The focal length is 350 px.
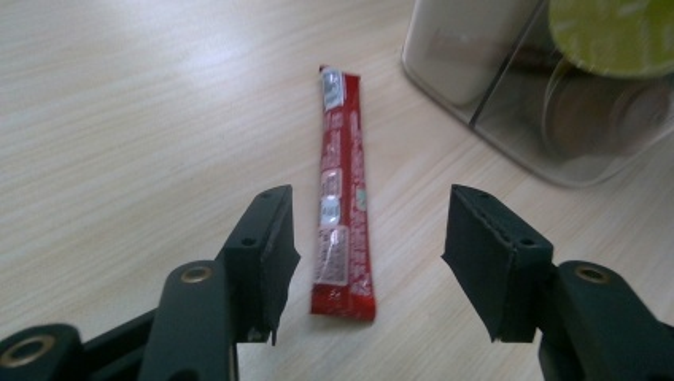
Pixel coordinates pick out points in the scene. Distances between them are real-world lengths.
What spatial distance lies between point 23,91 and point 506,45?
248 millimetres

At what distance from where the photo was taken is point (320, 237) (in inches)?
5.54

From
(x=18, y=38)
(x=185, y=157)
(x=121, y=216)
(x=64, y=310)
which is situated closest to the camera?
(x=64, y=310)

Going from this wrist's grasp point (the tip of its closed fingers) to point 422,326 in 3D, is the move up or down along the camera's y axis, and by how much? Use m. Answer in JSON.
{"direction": "down", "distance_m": 0.047}

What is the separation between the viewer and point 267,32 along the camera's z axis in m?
0.238

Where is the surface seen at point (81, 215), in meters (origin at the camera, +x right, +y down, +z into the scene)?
(-0.108, 0.011, 0.145)

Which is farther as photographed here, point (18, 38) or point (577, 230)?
point (18, 38)

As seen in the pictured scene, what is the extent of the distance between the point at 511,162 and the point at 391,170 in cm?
7.2

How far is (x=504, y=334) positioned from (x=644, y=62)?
4.89 inches

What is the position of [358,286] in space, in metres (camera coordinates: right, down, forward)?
(0.009, 0.037, 0.131)

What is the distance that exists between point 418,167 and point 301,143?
0.064m

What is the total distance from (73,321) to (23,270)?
0.031 meters

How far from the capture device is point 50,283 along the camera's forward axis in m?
0.128

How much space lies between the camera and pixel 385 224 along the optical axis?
0.527 ft

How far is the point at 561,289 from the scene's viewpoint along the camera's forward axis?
0.205 feet

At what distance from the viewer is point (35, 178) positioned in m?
0.152

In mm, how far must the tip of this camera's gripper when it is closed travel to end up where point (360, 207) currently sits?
39

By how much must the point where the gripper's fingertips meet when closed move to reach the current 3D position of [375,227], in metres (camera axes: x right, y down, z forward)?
(0.008, 0.011, 0.046)

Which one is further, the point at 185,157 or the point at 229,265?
the point at 185,157

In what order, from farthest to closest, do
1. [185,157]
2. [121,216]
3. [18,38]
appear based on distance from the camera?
[18,38], [185,157], [121,216]

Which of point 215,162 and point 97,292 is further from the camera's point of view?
point 215,162

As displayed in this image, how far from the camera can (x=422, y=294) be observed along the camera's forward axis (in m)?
0.143

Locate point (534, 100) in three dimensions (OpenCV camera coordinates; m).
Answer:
(0.102, -0.046, 0.175)

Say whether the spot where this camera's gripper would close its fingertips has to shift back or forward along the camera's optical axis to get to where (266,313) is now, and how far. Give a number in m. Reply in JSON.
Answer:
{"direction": "back", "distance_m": 0.040}

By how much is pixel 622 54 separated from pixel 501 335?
12.5cm

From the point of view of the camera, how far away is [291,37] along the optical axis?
0.238 m

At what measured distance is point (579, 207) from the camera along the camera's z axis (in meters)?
0.181
